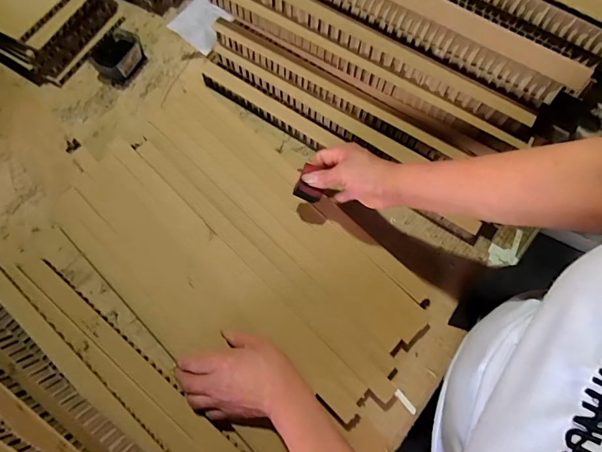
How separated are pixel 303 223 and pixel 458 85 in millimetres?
271

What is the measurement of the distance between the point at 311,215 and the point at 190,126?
0.765 feet

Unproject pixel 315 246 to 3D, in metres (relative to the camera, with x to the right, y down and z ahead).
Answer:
(0.020, 0.029, 0.568)

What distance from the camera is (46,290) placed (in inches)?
21.06

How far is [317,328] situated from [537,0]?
491mm

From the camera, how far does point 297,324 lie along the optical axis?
532 millimetres

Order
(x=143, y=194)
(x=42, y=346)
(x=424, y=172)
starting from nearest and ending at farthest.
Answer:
1. (x=424, y=172)
2. (x=42, y=346)
3. (x=143, y=194)

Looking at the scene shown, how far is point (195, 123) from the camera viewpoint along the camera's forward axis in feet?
2.032

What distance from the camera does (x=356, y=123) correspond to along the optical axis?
0.604m

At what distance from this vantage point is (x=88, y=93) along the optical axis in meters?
0.664

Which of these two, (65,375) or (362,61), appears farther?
(362,61)

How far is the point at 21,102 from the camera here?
65.8 cm

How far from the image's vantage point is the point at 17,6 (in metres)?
0.654

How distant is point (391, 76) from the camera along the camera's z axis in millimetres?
536

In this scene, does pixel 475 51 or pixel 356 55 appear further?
pixel 356 55

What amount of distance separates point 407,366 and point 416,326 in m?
0.056

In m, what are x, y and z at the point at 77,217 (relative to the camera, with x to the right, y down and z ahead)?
(-0.322, -0.012, 0.580)

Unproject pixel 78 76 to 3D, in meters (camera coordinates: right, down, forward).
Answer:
(-0.374, -0.252, 0.676)

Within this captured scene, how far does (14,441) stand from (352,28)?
61.5cm

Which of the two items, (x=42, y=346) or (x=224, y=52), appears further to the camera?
(x=224, y=52)

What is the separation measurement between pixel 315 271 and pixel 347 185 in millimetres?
134

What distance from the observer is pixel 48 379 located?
1.555 ft

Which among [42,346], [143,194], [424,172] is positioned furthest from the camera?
[143,194]
